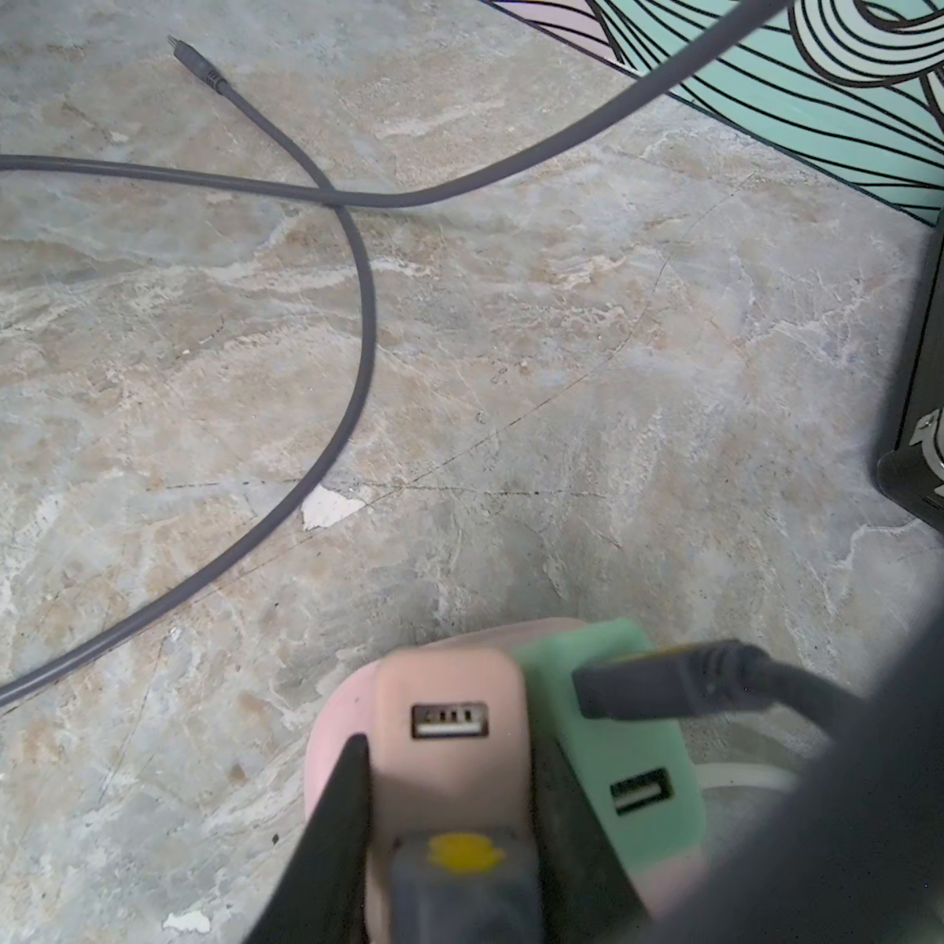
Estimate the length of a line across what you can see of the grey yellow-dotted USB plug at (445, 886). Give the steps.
Real size ≈ 2.1 cm
Endpoints: (389, 886), (540, 886)
Size in the image = 540 − 389 = 151 px
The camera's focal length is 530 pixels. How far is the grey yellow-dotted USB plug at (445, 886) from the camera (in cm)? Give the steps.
Depth = focal length × real size / size in the image = 530 × 2.1 / 151 = 7.4 cm
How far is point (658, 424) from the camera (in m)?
0.234
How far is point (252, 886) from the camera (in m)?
0.145
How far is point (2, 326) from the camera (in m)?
0.199
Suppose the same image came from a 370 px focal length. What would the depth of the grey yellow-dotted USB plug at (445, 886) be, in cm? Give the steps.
Depth = focal length × real size / size in the image = 370 × 2.1 / 151 = 5.1 cm
